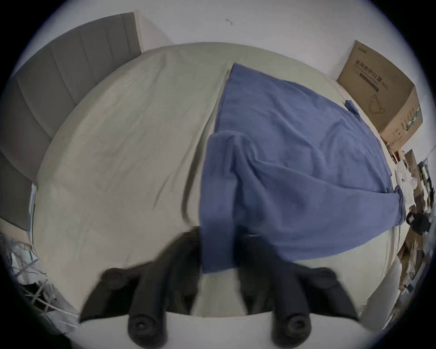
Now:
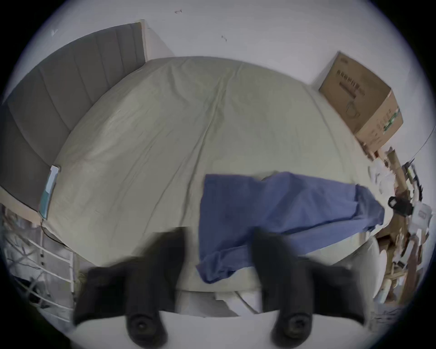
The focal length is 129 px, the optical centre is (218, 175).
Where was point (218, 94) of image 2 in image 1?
[224, 75]
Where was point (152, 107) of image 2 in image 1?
[130, 99]
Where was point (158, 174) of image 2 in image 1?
[120, 214]
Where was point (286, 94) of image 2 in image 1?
[310, 80]
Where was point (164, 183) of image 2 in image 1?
[129, 232]
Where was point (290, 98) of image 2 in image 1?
[315, 85]
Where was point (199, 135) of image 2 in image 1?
[190, 137]
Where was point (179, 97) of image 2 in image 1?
[168, 82]
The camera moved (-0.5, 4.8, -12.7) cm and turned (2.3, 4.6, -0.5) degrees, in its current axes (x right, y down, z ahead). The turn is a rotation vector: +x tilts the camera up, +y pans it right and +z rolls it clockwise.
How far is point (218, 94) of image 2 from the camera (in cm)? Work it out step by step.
Match in image 1: (224, 75)
Lens distortion: too large to triangulate
Depth by eye ≈ 37.8 cm
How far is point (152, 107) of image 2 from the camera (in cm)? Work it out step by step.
Match in image 1: (130, 99)
Lens distortion: too large to triangulate
Depth by eye ≈ 31.8 cm
